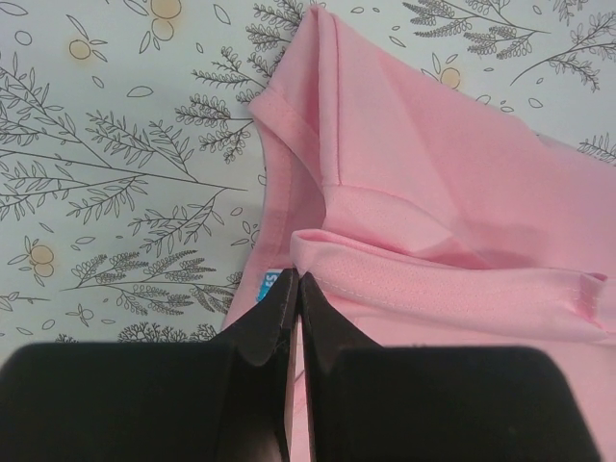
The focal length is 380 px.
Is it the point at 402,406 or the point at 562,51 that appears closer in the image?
the point at 402,406

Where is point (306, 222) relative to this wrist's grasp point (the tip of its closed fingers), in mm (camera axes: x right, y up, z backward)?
(4, 24, -38)

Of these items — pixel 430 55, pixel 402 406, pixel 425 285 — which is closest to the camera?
pixel 402 406

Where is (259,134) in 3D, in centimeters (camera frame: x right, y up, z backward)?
(-2.0, 4.8, -18.3)

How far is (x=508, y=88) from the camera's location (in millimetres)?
194

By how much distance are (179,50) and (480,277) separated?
16.7 cm

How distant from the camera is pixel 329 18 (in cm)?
16.8

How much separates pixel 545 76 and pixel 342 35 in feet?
0.37

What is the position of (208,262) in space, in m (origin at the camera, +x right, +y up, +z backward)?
(-0.047, -0.014, -0.195)

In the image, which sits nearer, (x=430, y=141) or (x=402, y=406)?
(x=402, y=406)

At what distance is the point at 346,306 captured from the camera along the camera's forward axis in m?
0.18

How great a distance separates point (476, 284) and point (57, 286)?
0.20 metres

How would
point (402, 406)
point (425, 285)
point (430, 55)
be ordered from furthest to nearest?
point (430, 55) → point (425, 285) → point (402, 406)

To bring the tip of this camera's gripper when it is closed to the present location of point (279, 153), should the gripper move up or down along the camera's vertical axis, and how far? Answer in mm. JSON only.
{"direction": "up", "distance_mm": 57}

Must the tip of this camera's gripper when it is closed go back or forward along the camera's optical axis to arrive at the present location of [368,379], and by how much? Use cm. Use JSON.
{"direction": "back", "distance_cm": 11.9}

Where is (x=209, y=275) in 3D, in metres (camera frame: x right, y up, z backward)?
(-0.047, -0.021, -0.197)

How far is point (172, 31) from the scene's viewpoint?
0.547 feet

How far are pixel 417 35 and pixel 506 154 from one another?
7.9cm

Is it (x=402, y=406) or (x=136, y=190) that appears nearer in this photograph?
(x=402, y=406)

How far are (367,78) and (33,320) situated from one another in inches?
8.05

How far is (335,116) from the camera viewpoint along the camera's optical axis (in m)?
0.17

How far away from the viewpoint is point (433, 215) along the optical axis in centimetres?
19.6

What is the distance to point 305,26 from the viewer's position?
170mm

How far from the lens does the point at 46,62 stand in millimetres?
163

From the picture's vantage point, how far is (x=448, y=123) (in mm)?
192

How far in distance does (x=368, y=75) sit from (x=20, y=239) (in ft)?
0.60

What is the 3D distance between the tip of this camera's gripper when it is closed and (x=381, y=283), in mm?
38
